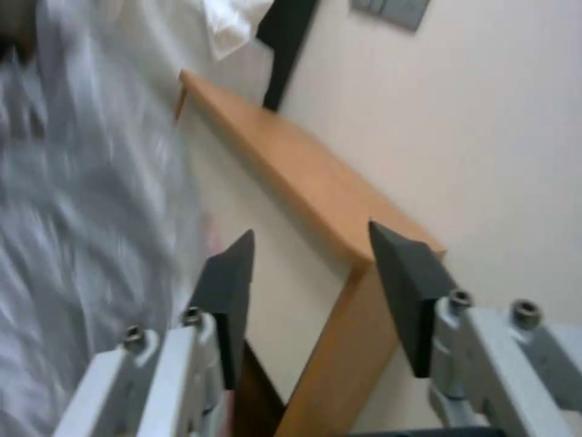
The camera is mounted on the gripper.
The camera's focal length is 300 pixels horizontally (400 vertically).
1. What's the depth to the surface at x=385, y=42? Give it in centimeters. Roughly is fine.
~60 cm
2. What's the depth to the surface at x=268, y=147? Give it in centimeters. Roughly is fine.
~38 cm
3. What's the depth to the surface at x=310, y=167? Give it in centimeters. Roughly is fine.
~42 cm
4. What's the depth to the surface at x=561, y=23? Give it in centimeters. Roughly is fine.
~43 cm
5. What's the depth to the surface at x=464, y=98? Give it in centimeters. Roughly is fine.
~51 cm
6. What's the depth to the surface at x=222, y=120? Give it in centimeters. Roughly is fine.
~38 cm
